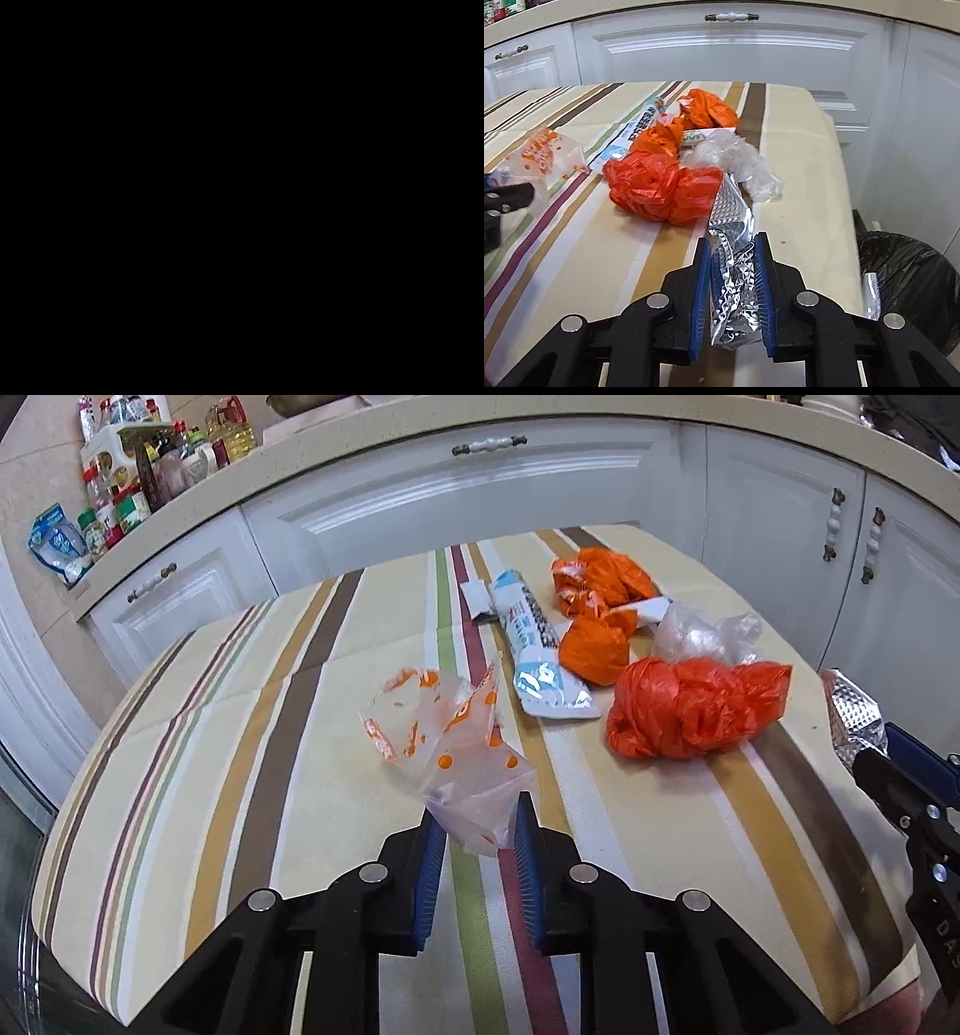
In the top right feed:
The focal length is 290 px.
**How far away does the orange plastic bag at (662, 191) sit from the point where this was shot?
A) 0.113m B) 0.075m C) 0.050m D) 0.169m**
D)

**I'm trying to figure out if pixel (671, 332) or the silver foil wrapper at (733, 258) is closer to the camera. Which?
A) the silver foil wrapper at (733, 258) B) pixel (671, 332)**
B)

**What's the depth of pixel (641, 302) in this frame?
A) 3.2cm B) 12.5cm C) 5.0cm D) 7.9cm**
D)

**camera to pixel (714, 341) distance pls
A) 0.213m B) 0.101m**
B)

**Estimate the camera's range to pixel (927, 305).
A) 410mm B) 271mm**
A)

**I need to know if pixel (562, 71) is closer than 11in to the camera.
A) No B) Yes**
A)

